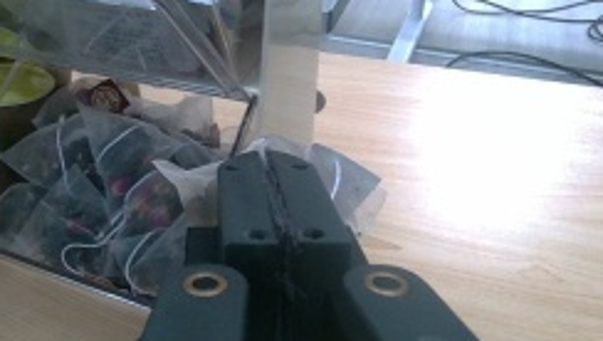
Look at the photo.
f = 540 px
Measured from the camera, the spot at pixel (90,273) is 23.4 cm away.
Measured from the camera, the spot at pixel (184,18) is 17.6 cm away.
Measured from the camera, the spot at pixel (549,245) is 33.4 cm away.
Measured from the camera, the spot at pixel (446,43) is 188.2 cm away.
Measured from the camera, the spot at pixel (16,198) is 25.8 cm away.
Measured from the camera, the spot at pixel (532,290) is 30.9 cm away.
